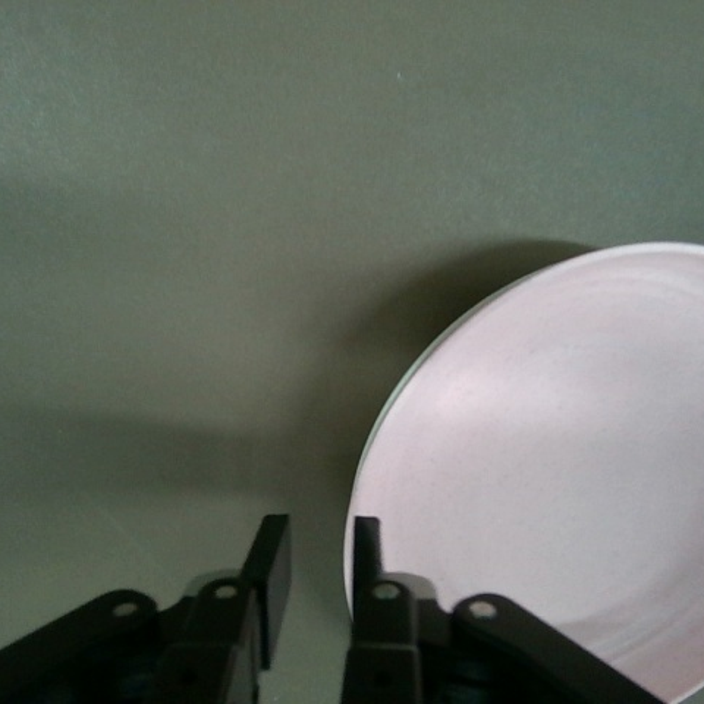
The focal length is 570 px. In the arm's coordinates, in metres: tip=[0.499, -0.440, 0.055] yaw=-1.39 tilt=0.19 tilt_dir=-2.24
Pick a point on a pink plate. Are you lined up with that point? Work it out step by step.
Pink plate: pixel (596, 455)
Spot straight below the gripper: (309, 485)
Offset right in the image ≈ 0.109 m
Offset up in the image ≈ 0.011 m
Image right, in the arm's axes = (cos(yaw), sin(yaw)) = (cos(-1.39), sin(-1.39)) = (0.180, -0.984)
Image up, in the arm's axes = (-sin(yaw), cos(yaw)) = (0.984, 0.180)
Move = offset right × image right + offset up × image up = 0.109 × (0.180, -0.984) + 0.011 × (0.984, 0.180) = (0.030, -0.105) m
New position = tip + move = (0.499, -0.440) + (0.030, -0.105) = (0.529, -0.545) m
Distance to move = √(0.030² + (-0.105)²) = 0.109 m
Lined up (within 0.02 m)? 0.109 ≥ 0.02, so no
